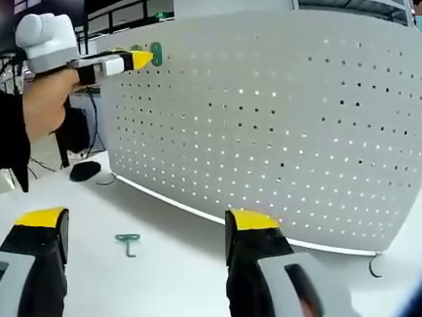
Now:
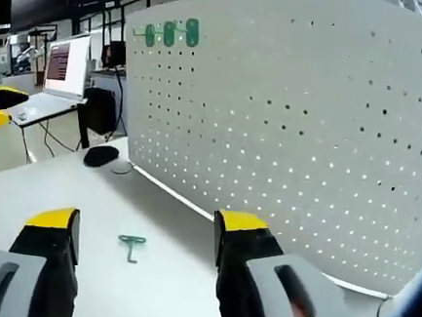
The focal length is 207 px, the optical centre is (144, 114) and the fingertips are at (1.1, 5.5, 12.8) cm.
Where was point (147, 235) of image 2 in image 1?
[139, 232]
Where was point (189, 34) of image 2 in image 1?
[154, 56]
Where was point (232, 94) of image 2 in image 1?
[201, 103]
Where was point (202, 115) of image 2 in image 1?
[172, 123]
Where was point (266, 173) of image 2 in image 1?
[245, 167]
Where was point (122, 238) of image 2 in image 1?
[118, 237]
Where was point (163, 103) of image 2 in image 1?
[136, 117]
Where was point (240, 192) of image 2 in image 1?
[225, 187]
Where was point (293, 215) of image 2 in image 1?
[276, 198]
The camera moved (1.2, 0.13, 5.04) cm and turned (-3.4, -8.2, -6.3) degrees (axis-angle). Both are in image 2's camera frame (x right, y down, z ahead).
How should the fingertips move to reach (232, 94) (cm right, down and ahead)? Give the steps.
Match in image 1: (201, 103)
Lens distortion: small
Without the rotation = (201, 103) rotated by (3.4, 8.2, 6.3) degrees = (236, 98)
Disparity in x = 236 − 232 = 4 px, too small to triangulate
Depth ≈ 26.4 cm
Right of the camera ≈ 12.1 cm
Down from the camera ≈ -2.8 cm
Offset = (right, down, depth) − fingertips = (12.1, -2.8, 26.4) − (1.1, 5.5, 12.8) = (11.0, -8.3, 13.6) cm
Is that point where the fingertips would close? no
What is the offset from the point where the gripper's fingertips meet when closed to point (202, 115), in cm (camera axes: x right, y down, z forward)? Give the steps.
Match in image 1: (172, 123)
Lens distortion: small
Without the rotation = (172, 123) rotated by (3.4, 8.2, 6.3) degrees = (202, 116)
Disparity in y = 116 − 115 = 1 px, too small to triangulate
Depth ≈ 31.3 cm
Right of the camera ≈ 9.1 cm
Down from the camera ≈ 0.2 cm
Offset = (right, down, depth) − fingertips = (9.1, 0.2, 31.3) − (1.1, 5.5, 12.8) = (8.0, -5.3, 18.5) cm
Is that point where the fingertips would close? no
